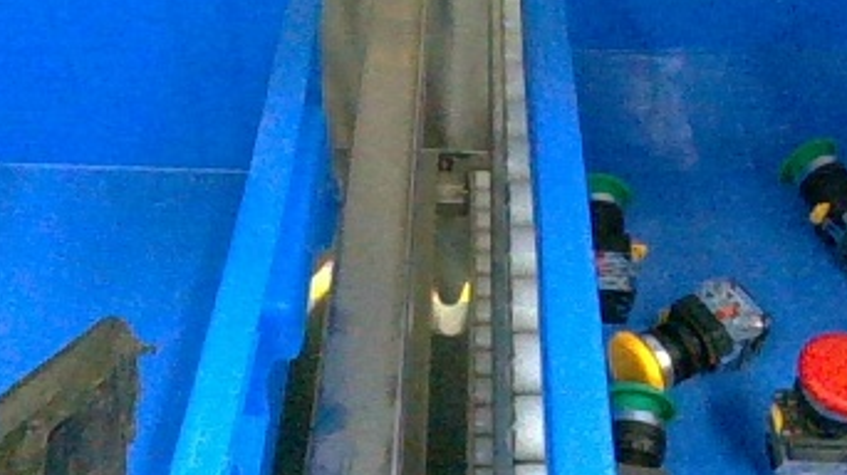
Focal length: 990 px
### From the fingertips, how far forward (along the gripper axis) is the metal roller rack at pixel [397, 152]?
roughly 39.1 cm

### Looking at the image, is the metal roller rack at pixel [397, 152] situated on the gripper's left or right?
left

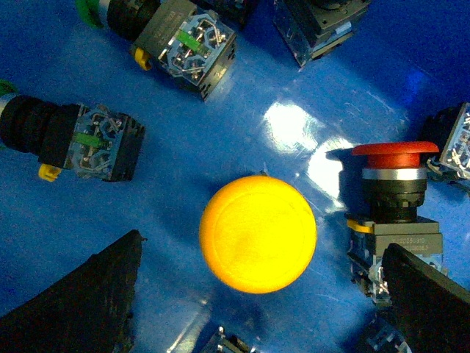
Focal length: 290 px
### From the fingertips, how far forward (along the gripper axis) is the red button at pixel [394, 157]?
roughly 4.3 cm

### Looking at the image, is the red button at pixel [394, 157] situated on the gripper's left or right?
right

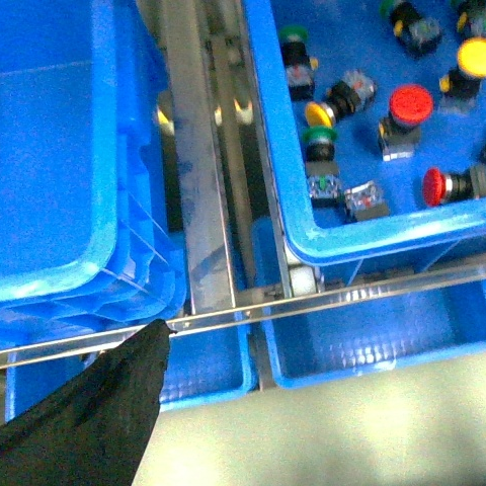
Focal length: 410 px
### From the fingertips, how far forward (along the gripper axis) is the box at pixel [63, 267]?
roughly 9.4 cm

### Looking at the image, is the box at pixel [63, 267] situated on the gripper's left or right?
left

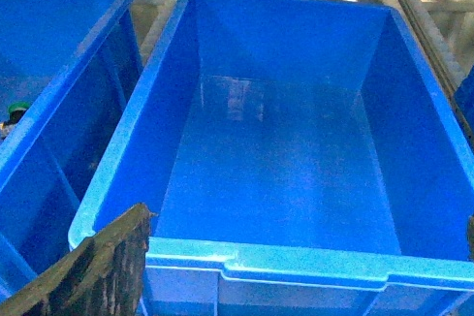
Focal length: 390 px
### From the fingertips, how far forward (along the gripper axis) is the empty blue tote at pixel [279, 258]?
roughly 11.8 cm

